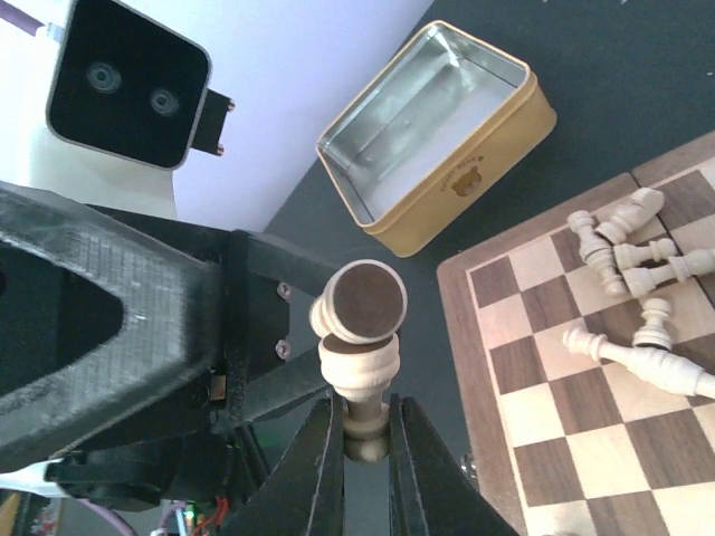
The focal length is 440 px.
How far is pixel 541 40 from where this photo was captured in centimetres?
41.1

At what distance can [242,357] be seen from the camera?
0.464ft

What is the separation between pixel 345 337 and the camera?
0.268ft

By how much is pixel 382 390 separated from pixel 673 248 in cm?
21.9

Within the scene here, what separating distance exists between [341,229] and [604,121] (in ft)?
0.883

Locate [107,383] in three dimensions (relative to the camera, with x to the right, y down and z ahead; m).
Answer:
(-0.042, 0.020, 0.074)

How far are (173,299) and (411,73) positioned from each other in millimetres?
476

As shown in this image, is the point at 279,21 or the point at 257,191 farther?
the point at 257,191

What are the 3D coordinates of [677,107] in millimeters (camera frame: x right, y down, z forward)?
(221, -110, 295)

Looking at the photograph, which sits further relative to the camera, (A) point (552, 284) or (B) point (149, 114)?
(A) point (552, 284)

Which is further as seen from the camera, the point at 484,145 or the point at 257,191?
the point at 257,191

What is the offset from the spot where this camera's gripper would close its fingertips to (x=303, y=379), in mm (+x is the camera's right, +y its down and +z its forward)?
(-16, -3, 24)

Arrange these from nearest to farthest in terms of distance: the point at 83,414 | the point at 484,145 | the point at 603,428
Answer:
the point at 83,414, the point at 603,428, the point at 484,145

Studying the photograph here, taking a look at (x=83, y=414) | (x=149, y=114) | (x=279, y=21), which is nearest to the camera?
(x=83, y=414)

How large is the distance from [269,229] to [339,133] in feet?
0.577

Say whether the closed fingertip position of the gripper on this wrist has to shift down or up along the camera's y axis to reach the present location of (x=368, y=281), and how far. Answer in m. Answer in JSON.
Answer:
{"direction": "up", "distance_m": 0.031}

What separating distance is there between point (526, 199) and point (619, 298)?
0.124 meters

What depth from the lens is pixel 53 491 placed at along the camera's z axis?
1.057 feet

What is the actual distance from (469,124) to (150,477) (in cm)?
42.2

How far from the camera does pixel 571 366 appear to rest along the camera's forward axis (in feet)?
0.805

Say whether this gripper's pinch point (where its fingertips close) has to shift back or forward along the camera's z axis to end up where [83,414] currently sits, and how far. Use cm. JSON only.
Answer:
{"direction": "back", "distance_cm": 1.9}

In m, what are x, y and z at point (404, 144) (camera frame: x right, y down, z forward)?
(0.058, -0.140, 0.490)

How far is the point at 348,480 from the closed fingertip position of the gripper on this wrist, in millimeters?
277

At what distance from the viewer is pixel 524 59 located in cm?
41.5

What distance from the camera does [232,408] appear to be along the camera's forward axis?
14.3 cm

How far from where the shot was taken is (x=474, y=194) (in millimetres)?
373

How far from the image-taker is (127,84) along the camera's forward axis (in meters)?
0.134
